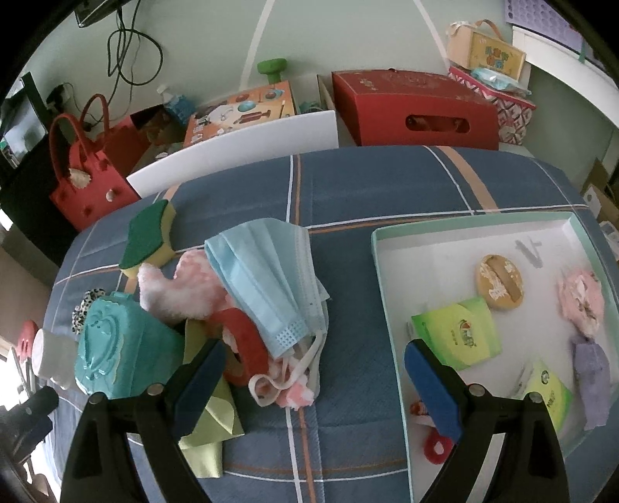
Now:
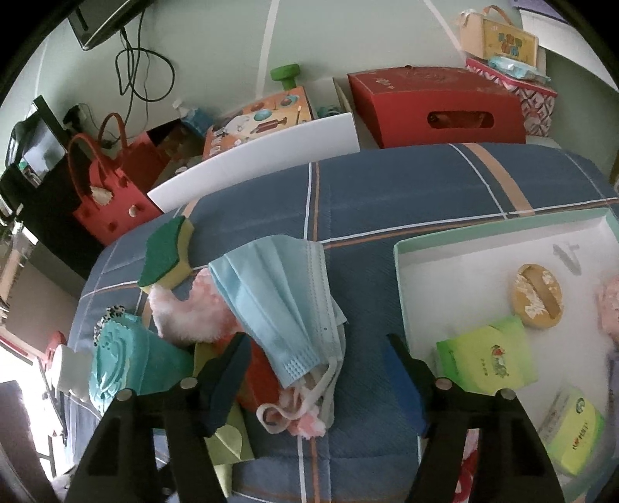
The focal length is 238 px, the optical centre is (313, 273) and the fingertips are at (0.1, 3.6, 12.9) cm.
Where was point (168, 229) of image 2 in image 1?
[152, 212]
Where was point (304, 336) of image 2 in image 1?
[294, 309]
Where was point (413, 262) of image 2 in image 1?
[389, 248]
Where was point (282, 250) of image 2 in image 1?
[273, 231]
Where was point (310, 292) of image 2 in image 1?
[298, 271]
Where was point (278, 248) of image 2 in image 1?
[270, 230]
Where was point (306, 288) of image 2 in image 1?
[294, 267]
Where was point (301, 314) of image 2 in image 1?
[291, 289]
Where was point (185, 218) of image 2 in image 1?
[168, 202]
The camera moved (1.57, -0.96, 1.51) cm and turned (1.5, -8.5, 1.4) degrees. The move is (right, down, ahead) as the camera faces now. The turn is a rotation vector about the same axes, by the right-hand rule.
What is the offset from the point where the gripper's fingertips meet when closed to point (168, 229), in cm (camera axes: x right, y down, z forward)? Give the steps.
Match in image 1: (152, 212)
Lens distortion: too large to triangulate
Estimated depth ≈ 26.0 cm
Right of the camera ≈ -18.5 cm
Down from the camera ≈ -5.5 cm
Offset = (right, down, depth) - fingertips = (-18.5, -5.5, 26.0) - (0.1, 3.6, 12.9) = (-18.6, -9.1, 13.1) cm
Is that point where the fingertips would close? no
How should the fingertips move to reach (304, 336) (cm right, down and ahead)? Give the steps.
Match in image 1: (294, 309)
Lens distortion: small
With the camera's turn undone = (294, 309) rotated by (-1.5, 8.5, -1.4) degrees = (330, 315)
Shift in x = 330 - 304 = 26 px
Pixels from centre = 330 - 313 = 17 px
Depth = (focal length · move right - pixels from centre · move ahead) / shift = (238 · 1.57 - 17 · 1.51) / 26 = (373.66 - 25.67) / 26 = 347.99 / 26 = 13.4 cm
Right of the camera ≈ -0.5 cm
Down from the camera ≈ 3.7 cm
Offset = (right, down, depth) - fingertips = (-0.5, 3.7, 13.4) - (0.1, 3.6, 12.9) = (-0.6, 0.1, 0.5) cm
Is that point where the fingertips would close? yes
